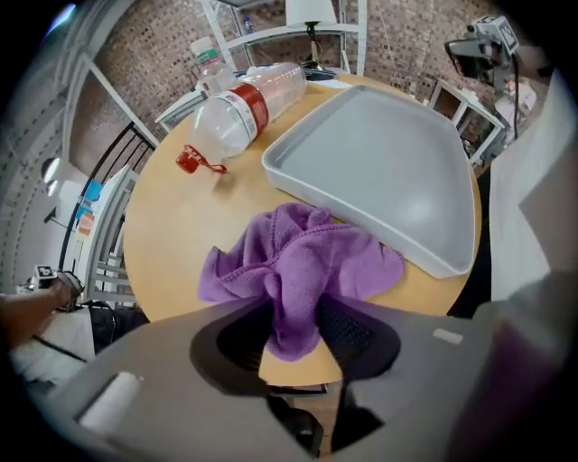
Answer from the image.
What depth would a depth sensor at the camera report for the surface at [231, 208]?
6.9 in.
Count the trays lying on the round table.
There is one tray on the table.
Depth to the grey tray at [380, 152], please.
6.2 in.
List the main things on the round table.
Plastic bottles, a tray and a cloth.
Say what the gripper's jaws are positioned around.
The gripper's jaws are around a bunched-up purple cloth.
